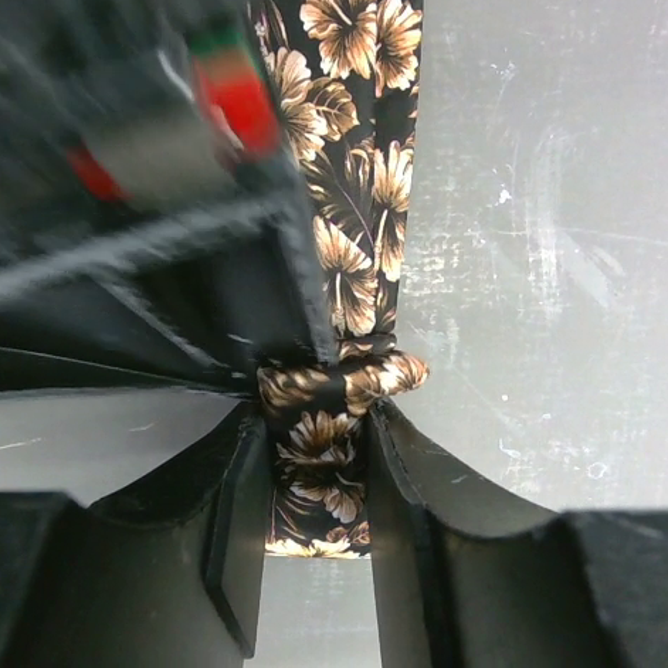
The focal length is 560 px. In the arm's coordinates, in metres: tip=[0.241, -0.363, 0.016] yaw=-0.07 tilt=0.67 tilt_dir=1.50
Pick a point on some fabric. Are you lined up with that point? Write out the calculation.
Fabric: at (341, 47)
Going straight down, the gripper lands at: (315, 399)
Error right in the picture: about 0.006 m
Error up in the picture: about 0.087 m
Picture right, in the arm's axes = (cos(yaw), sin(yaw)) = (cos(-0.07), sin(-0.07)) = (0.998, -0.070)
Picture up, in the arm's axes = (-sin(yaw), cos(yaw)) = (0.070, 0.998)
Move = error right * picture right + error up * picture up = 0.006 * (0.998, -0.070) + 0.087 * (0.070, 0.998) = (0.012, 0.086) m
Goal = tip + move = (0.241, -0.363) + (0.012, 0.086) = (0.253, -0.277) m
Length of the move = sqrt(0.012^2 + 0.086^2) = 0.087 m
Lined up (within 0.02 m)? 0.087 >= 0.02, so no
